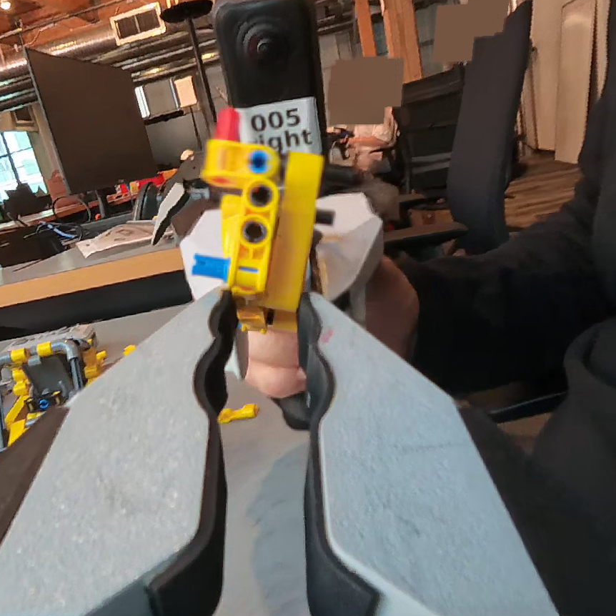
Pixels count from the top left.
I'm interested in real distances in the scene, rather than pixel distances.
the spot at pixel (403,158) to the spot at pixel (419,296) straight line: 281.7 centimeters
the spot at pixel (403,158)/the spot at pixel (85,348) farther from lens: The spot at pixel (403,158)
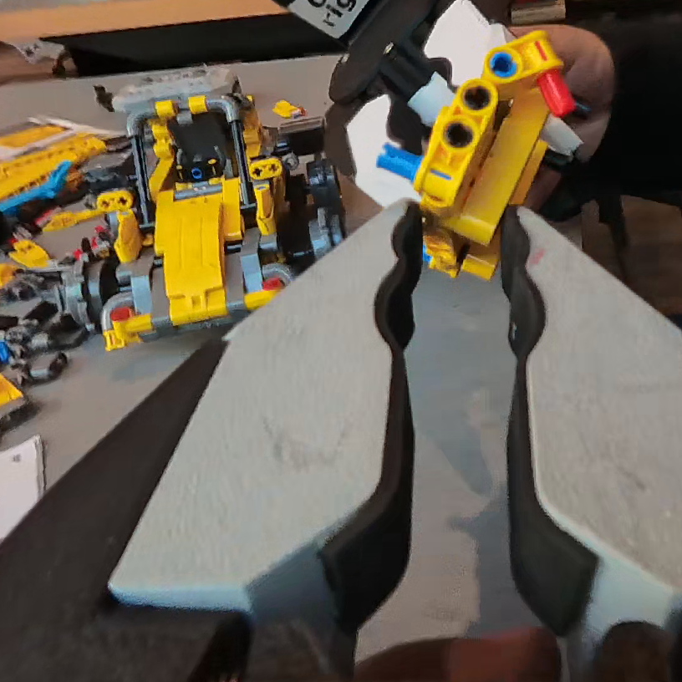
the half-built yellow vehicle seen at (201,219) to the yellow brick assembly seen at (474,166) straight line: 22.3 centimeters
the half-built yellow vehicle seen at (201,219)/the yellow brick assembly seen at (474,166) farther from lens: The half-built yellow vehicle
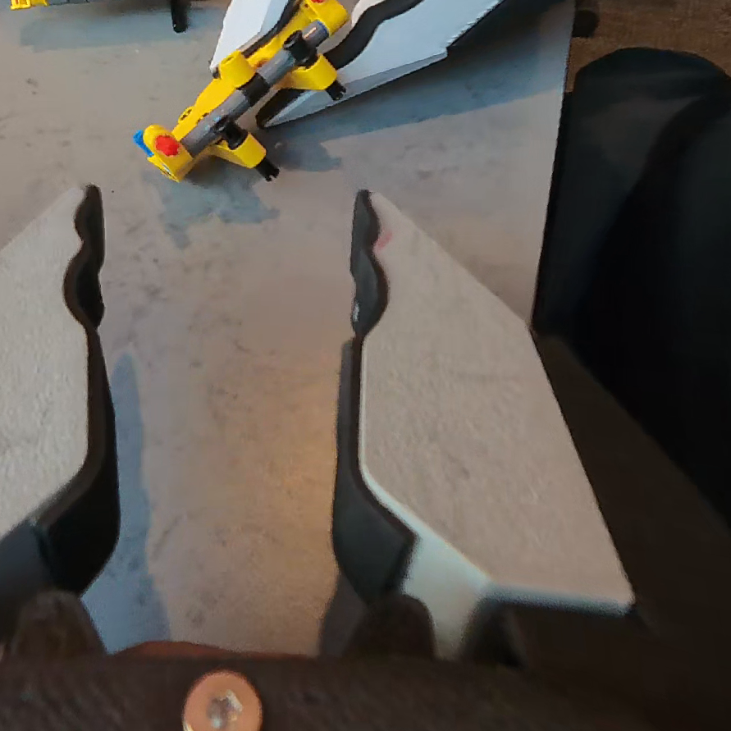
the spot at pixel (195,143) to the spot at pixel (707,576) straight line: 16.0 centimeters
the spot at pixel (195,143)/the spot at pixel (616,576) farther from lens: The spot at pixel (195,143)
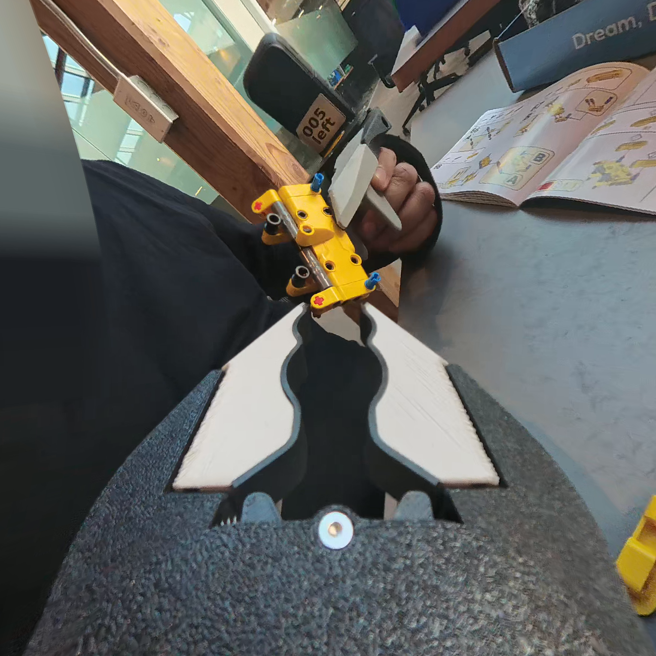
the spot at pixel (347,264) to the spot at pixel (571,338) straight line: 12.3 centimeters
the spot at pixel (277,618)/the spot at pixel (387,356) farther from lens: The spot at pixel (387,356)
